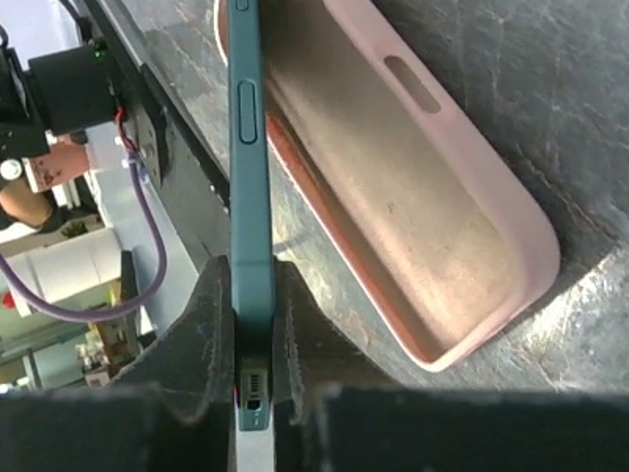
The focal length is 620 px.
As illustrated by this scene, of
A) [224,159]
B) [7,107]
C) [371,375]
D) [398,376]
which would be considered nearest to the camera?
[371,375]

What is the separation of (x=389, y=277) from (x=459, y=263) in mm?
36

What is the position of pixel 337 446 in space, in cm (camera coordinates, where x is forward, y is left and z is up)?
(3.6, -0.1, -1.2)

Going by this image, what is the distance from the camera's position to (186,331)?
98mm

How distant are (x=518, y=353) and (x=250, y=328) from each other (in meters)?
0.086

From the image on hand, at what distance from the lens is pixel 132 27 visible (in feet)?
1.357

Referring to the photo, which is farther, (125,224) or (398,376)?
(125,224)

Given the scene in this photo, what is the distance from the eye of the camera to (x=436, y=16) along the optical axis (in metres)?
0.142

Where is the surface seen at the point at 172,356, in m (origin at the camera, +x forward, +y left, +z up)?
(0.088, 0.020, -0.017)

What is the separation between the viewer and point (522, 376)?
0.164 meters

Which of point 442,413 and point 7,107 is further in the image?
point 7,107

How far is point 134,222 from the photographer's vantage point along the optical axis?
69.1cm

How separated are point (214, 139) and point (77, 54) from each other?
0.193 m

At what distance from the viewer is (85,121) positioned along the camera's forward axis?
45.3cm

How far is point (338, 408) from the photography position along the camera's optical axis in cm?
3.7

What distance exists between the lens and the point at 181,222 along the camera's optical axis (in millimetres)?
447

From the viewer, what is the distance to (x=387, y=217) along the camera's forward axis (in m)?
0.189

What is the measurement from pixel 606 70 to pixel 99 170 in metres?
0.808

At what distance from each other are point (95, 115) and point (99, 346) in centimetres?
544.9

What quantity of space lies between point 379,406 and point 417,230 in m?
0.144

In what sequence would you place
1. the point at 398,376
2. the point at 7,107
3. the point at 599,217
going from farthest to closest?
the point at 7,107 > the point at 398,376 > the point at 599,217

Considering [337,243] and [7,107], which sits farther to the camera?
[7,107]

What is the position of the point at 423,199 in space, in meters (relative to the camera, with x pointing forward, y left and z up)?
(0.169, -0.029, 0.010)
